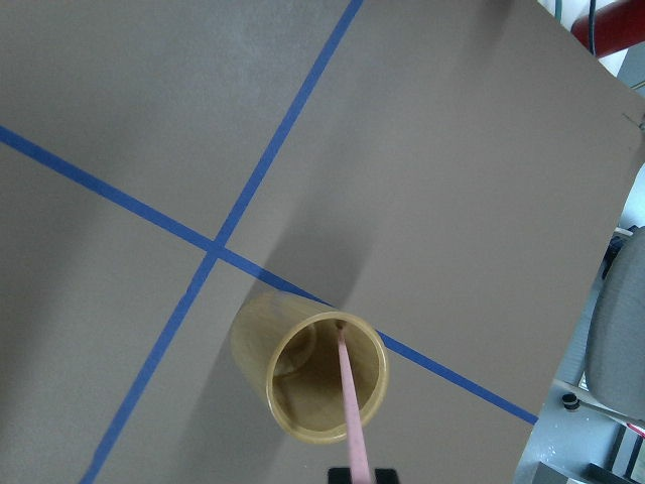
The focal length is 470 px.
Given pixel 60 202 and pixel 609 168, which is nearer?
pixel 60 202

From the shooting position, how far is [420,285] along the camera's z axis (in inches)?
18.18

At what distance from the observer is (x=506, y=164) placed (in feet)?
1.631

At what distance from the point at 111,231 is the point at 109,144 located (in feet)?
0.219

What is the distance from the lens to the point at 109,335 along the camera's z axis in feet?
1.185

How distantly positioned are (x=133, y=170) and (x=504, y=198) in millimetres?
366

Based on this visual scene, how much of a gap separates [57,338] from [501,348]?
419 millimetres

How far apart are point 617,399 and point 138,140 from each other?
48.93 inches

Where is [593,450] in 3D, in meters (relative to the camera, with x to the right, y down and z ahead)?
(0.981, 0.764, 1.690)

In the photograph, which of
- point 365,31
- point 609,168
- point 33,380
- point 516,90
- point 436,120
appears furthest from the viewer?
point 609,168

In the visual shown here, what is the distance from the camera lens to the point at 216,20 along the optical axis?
38.6 centimetres

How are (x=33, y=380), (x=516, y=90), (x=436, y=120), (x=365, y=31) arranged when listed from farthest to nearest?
(x=516, y=90), (x=436, y=120), (x=365, y=31), (x=33, y=380)

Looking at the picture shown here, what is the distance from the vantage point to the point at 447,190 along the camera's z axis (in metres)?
0.472

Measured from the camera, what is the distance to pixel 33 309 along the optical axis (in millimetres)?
343

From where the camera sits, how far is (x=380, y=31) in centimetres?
44.0

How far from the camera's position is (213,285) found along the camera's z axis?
0.389 m

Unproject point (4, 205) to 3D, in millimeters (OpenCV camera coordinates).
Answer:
(-230, -26, 335)

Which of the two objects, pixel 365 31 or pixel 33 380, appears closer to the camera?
pixel 33 380

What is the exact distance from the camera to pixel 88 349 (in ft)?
1.169

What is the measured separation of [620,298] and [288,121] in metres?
1.077

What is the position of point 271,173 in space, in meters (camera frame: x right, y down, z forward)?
(-0.045, -0.058, 0.406)

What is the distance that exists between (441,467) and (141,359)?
0.316 m

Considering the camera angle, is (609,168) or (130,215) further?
(609,168)
